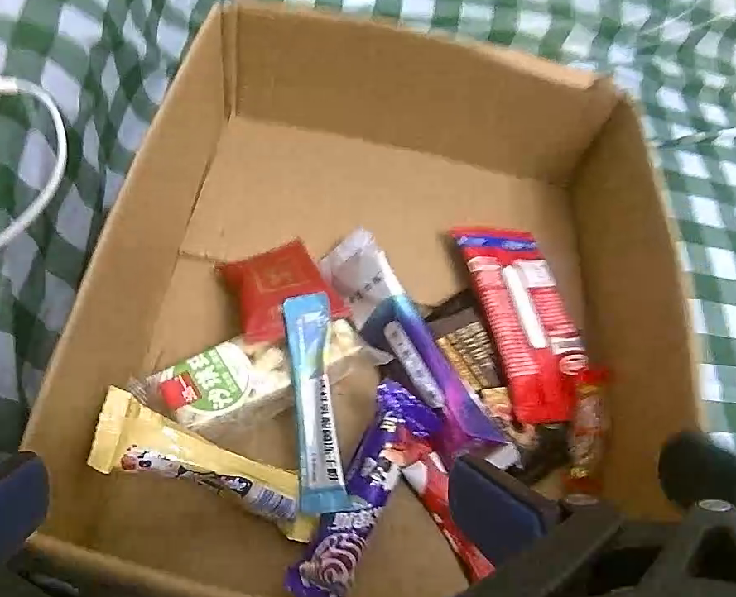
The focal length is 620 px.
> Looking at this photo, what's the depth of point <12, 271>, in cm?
The camera is 26.9 centimeters from point <12, 271>.
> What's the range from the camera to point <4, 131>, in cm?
27.0 centimeters.
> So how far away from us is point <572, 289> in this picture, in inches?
The depth is 15.8 inches.
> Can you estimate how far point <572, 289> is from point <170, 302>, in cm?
Around 26.0 centimeters, point to point.
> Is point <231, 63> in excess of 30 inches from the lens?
No
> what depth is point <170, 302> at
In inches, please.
The depth is 13.7 inches.
